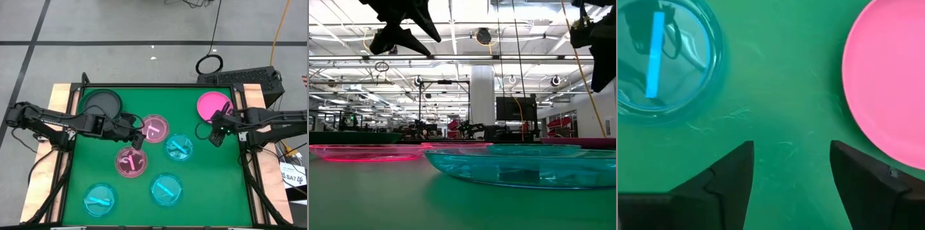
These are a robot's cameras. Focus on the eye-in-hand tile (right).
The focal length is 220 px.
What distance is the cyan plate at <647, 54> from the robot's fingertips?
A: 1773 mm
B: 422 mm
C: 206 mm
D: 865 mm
C
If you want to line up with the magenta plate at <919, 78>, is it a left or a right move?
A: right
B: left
A
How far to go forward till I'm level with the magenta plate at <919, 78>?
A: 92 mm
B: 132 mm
B
